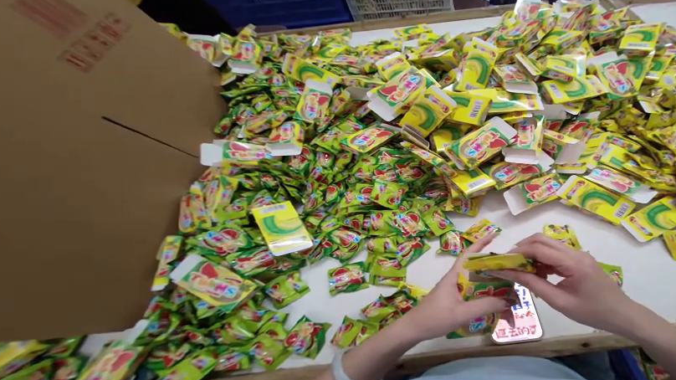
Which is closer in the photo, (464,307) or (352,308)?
(464,307)

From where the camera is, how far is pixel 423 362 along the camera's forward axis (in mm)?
313

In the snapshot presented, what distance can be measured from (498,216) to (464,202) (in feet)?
0.221

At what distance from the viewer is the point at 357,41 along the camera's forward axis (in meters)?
0.866

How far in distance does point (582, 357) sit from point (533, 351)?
7.15 inches

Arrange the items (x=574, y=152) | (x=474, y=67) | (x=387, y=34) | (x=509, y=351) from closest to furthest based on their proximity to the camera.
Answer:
(x=509, y=351), (x=574, y=152), (x=474, y=67), (x=387, y=34)

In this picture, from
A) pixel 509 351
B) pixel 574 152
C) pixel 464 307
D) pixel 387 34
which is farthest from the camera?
pixel 387 34

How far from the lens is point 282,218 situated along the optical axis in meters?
0.514

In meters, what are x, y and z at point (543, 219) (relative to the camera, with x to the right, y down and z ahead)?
(0.328, 0.065, 0.356)

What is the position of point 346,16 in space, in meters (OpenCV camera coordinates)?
(0.057, -1.219, 1.551)

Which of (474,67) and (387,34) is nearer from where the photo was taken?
(474,67)

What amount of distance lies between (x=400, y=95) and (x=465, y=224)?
0.312m

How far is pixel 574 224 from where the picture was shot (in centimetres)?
33.0

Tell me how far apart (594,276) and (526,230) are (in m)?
0.232

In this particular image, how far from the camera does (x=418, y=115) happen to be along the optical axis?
1.412 feet

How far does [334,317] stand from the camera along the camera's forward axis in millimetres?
425

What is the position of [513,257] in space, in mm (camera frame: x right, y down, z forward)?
(146, 80, 196)

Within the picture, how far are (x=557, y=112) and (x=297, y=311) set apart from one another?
1.999 ft

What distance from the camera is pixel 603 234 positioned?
0.992ft

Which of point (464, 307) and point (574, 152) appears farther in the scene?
point (574, 152)

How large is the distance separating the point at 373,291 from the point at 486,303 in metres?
0.235

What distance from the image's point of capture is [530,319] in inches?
11.19

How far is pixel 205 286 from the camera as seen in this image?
0.483 metres
